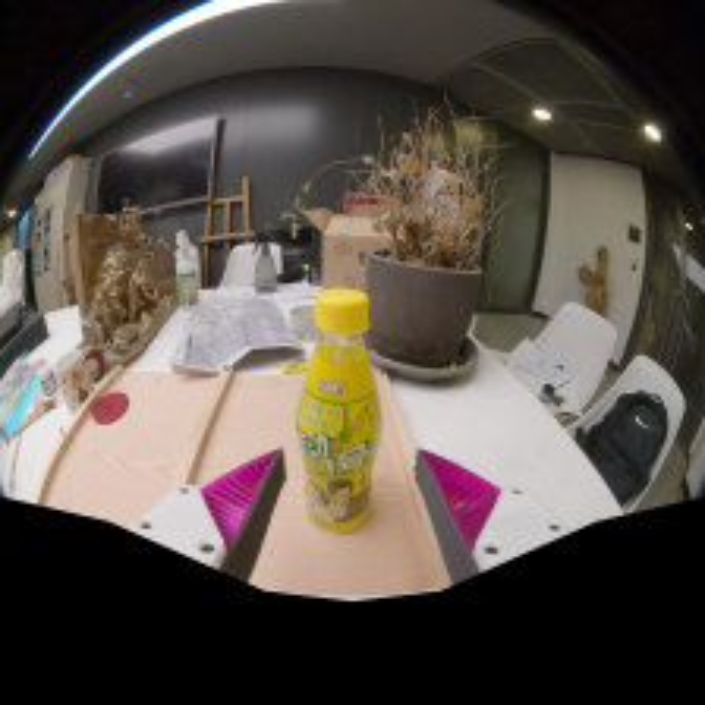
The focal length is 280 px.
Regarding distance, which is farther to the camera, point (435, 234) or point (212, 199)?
point (212, 199)

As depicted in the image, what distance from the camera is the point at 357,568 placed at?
0.196 metres

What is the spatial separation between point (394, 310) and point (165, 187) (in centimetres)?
254.8

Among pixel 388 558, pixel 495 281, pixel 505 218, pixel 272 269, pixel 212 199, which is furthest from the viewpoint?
pixel 495 281

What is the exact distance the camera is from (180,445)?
0.305 metres

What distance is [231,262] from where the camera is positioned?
166.7 cm

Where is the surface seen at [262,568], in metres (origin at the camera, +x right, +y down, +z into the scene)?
(-0.084, 0.202, 0.184)

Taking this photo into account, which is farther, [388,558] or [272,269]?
[272,269]

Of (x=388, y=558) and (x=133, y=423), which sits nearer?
(x=388, y=558)

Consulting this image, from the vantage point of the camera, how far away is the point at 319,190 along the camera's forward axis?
6.943 feet

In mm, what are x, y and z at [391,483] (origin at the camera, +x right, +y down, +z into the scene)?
(45, 154, 295)

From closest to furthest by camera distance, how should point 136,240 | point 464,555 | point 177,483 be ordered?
1. point 464,555
2. point 177,483
3. point 136,240

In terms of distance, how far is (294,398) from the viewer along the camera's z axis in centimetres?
42.5

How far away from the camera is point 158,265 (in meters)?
0.714

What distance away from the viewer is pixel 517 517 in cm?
7.5

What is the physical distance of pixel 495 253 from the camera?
291.9 cm

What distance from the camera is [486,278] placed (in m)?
3.062

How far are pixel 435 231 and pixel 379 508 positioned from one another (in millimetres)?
436

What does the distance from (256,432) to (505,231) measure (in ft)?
11.667

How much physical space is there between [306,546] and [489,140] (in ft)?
11.738

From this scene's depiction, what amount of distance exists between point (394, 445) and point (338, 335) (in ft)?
0.797

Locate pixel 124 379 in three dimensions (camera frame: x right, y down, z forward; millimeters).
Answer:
(-467, 56, 410)

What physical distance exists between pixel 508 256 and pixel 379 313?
335.6cm
